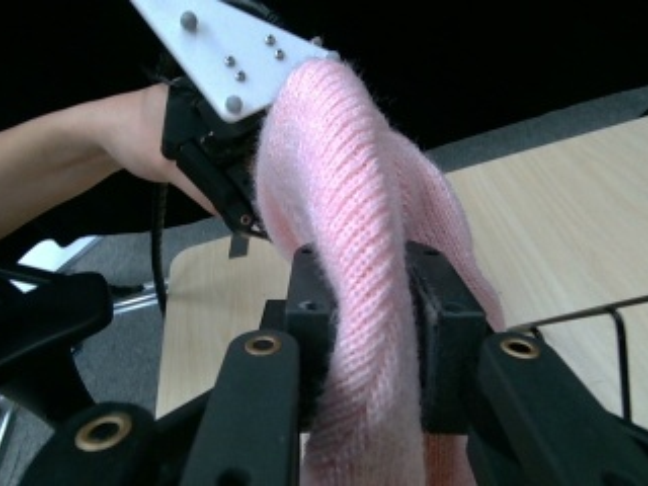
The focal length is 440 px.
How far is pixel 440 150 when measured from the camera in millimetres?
1396

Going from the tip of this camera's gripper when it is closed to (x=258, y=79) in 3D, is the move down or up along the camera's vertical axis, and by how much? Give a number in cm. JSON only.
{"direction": "up", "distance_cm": 7.0}

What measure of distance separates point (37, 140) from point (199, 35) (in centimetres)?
19.7

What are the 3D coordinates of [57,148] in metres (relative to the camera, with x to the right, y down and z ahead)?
(-0.182, -0.064, 0.298)

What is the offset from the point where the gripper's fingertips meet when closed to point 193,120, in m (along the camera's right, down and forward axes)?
(-0.071, -0.066, 0.100)

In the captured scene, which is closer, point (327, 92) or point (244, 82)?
point (327, 92)

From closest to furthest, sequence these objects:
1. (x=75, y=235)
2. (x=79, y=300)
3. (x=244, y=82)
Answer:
(x=244, y=82) < (x=79, y=300) < (x=75, y=235)

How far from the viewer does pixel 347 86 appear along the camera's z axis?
0.289ft

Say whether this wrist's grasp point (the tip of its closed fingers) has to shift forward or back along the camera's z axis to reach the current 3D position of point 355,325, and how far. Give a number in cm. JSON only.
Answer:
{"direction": "back", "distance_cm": 3.6}

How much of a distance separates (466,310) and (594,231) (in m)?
0.41

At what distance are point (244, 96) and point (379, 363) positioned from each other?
12.8 cm

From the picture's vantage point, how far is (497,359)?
0.222 ft

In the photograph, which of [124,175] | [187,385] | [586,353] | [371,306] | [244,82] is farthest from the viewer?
[124,175]

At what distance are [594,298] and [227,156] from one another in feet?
1.07

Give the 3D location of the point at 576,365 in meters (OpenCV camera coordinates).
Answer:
(0.193, 0.094, 0.336)

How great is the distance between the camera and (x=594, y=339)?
34.6 cm

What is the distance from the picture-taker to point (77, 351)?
4.256 feet

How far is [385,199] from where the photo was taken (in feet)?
0.27

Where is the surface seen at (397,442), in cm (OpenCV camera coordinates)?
(1.3, 3.4, 7.6)

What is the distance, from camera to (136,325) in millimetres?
1315

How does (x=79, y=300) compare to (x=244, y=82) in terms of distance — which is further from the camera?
(x=79, y=300)

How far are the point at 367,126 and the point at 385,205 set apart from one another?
0.02 metres

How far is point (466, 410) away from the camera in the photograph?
3.12 inches

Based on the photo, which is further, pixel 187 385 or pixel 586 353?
pixel 187 385

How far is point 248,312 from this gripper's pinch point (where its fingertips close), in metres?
0.34

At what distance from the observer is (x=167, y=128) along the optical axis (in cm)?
21.3

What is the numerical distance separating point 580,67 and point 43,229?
1656mm
